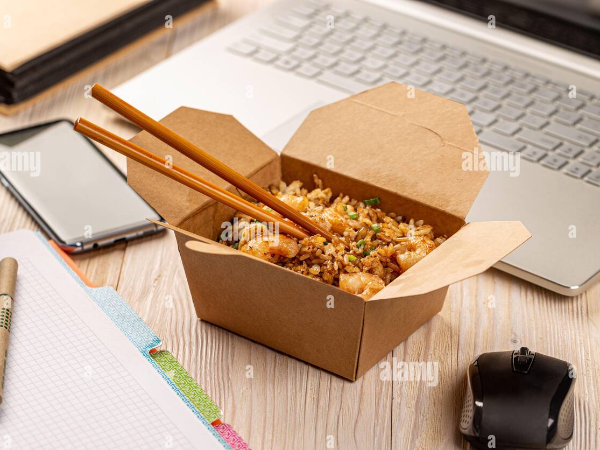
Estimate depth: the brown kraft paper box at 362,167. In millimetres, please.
829
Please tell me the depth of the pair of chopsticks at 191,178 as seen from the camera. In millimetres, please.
752
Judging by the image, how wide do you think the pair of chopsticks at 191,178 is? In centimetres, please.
2.4
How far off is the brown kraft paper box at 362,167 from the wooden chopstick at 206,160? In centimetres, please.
13.0
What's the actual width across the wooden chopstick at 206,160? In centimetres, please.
0.8
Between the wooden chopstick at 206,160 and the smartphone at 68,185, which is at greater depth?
smartphone
